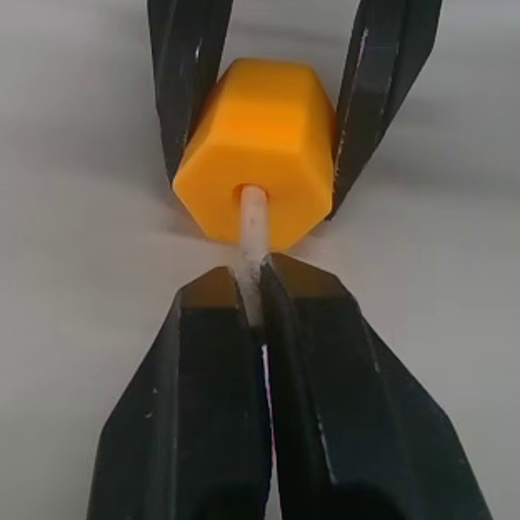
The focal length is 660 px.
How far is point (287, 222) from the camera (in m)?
0.13
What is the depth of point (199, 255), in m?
0.14
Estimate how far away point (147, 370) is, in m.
0.07
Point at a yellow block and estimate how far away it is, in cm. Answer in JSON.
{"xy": [259, 149], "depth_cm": 12.3}
